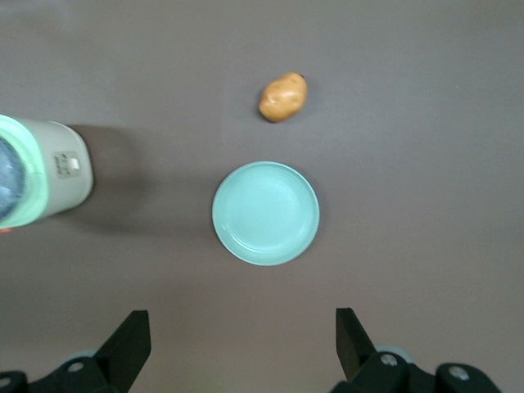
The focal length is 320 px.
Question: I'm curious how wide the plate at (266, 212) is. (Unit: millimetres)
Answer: 199 millimetres

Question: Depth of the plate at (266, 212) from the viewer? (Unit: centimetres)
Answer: 60.5 centimetres

